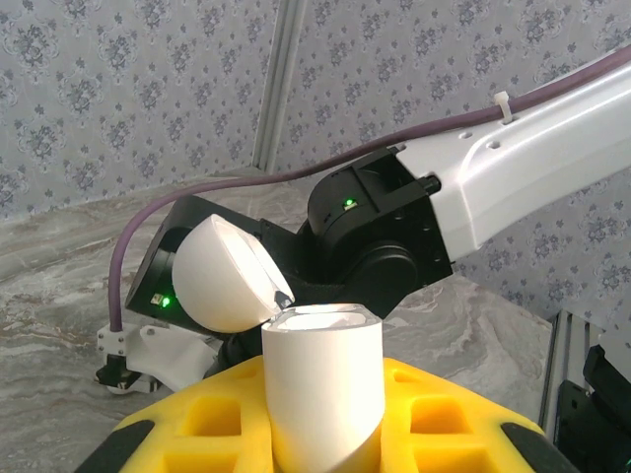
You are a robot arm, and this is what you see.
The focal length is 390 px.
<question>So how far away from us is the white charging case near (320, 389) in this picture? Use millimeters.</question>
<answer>59 mm.</answer>
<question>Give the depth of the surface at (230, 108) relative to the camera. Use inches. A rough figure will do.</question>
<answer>Around 33 in.</answer>
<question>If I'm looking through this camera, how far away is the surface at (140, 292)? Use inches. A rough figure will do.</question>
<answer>Roughly 8 in from the viewpoint.</answer>
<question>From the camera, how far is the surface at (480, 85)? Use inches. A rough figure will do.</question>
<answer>I'd say 27 in.</answer>
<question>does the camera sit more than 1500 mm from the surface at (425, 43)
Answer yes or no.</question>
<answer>No</answer>
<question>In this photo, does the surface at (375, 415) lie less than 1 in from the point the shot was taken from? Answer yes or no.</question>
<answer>No</answer>
